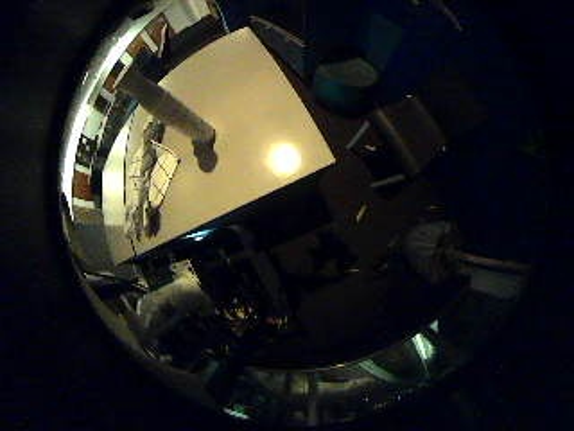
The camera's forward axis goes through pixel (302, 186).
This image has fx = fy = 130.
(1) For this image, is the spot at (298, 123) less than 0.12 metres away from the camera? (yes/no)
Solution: No
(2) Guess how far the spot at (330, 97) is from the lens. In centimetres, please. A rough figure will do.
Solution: 101 centimetres from the camera.
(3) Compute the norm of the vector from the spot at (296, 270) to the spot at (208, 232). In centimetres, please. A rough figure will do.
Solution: Somewhere around 73 centimetres.
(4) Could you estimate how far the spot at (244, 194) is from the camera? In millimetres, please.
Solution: I'd estimate 265 millimetres.
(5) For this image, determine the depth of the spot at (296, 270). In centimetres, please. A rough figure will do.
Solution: Looks like 97 centimetres.
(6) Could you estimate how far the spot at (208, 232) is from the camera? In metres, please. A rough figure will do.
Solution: About 0.64 metres.
